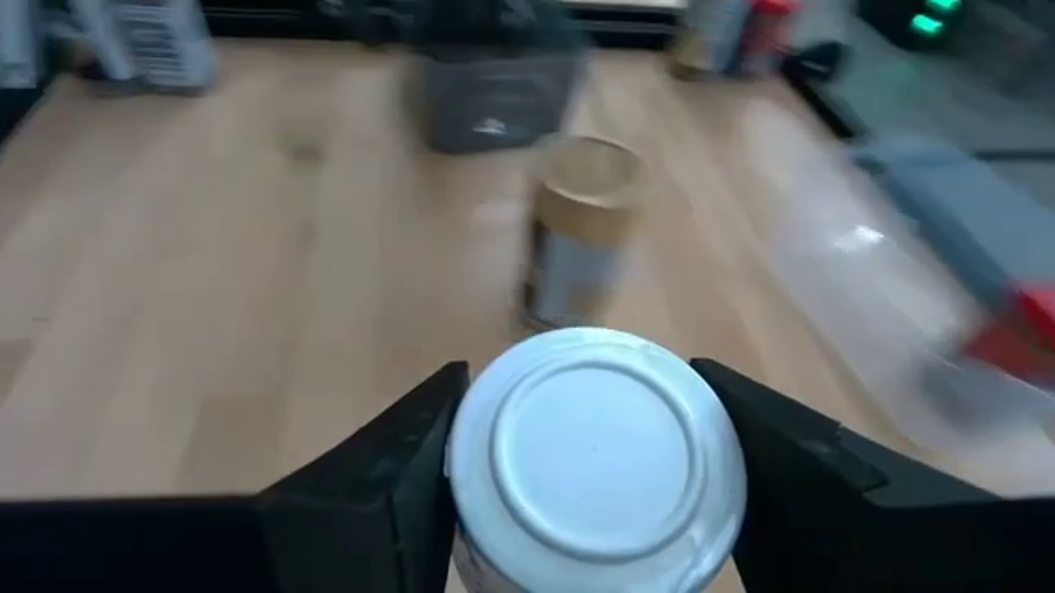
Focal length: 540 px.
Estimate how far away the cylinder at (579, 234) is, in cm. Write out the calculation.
Actual size ~ 4.8 cm
Edge pixels: (531, 226), (624, 242)
Size in the image = sqrt((624 - 531)**2 + (242 - 226)**2) = 94 px
Depth = focal length * actual size / size in the image = 540 * 4.8 / 94 = 27.6 cm
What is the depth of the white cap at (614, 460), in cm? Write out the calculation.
Actual size ~ 4.4 cm
Edge pixels: (449, 460), (742, 460)
Size in the image = 742 - 449 = 293 px
Depth = focal length * actual size / size in the image = 540 * 4.4 / 293 = 8.1 cm
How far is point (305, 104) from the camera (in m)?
0.47
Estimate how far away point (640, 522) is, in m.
0.08
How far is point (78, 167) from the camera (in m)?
0.40
